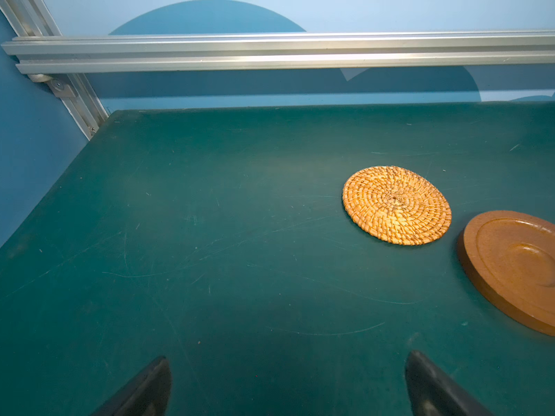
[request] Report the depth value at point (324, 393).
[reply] 0.13 m
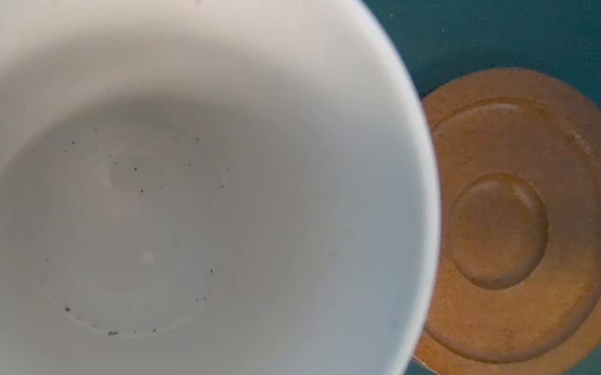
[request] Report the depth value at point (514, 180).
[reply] 0.19 m
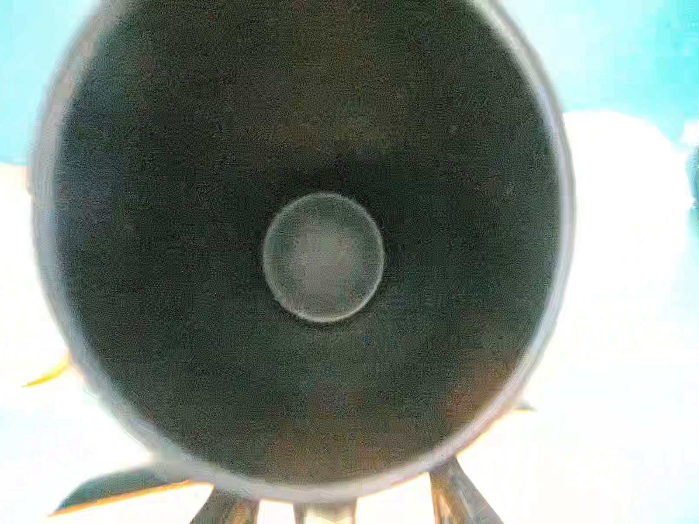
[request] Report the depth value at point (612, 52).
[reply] 0.16 m
